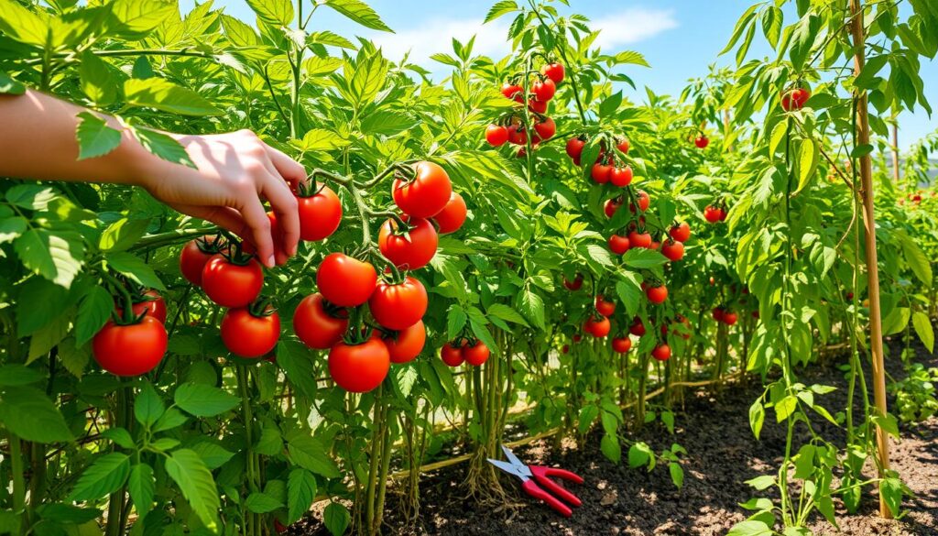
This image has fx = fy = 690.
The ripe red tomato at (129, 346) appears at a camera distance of 55 centimeters.
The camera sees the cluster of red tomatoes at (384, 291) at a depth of 61 centimeters.
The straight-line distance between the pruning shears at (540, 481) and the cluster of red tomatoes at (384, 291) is 94 centimeters.
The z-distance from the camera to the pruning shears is 142 centimeters.
